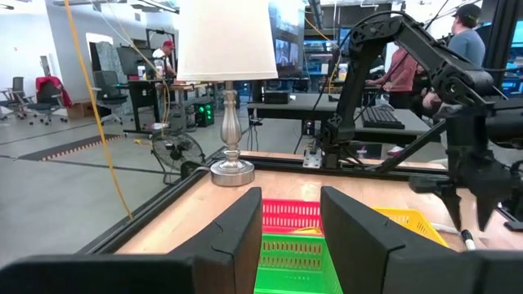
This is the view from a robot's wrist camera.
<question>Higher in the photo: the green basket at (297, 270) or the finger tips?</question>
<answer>The finger tips</answer>
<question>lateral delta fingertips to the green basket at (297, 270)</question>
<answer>Right 4.1 centimetres</answer>
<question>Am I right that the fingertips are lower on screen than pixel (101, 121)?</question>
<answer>Yes</answer>
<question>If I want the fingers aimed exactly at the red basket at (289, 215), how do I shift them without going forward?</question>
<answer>Right 4.1 centimetres, down 25.1 centimetres</answer>
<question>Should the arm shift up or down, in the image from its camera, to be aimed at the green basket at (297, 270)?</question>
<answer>Down</answer>
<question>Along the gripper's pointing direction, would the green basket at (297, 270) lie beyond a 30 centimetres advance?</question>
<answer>No</answer>
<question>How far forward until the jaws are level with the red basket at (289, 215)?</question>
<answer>36.1 centimetres</answer>
